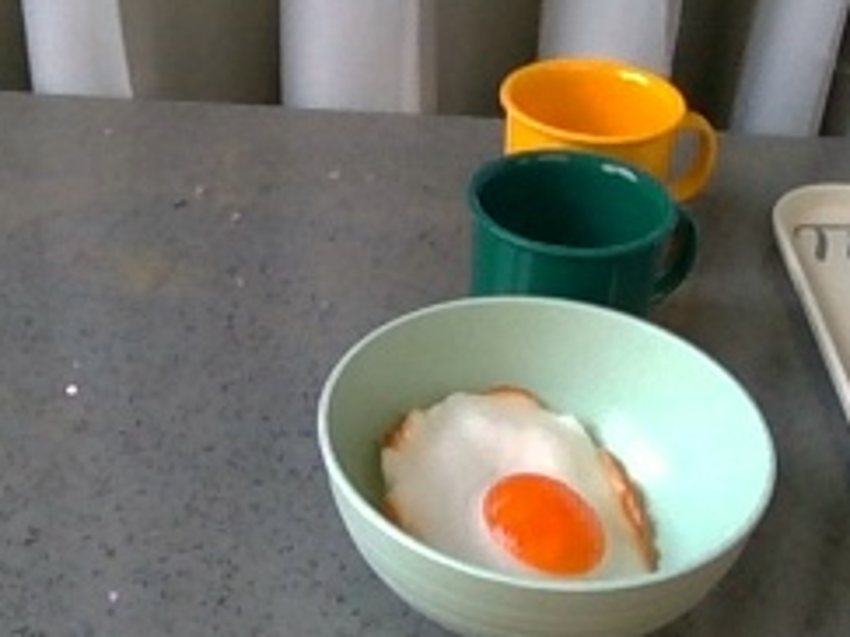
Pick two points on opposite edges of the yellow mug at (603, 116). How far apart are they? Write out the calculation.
Actual span ≈ 9.7 cm
Endpoints: (500, 89), (717, 147)
Span in pixels = √((717 - 500)² + (147 - 89)²) = 225 px
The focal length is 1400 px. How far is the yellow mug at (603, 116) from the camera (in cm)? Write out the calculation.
Depth = focal length · actual span / span in pixels = 1400 · 9.7 / 225 = 60.4 cm
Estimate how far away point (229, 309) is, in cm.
55.9
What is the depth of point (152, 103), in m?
0.724
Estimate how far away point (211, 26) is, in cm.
73.5
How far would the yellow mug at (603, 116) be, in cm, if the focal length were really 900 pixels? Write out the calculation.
Depth = focal length · actual span / span in pixels = 900 · 9.7 / 225 = 38.8 cm
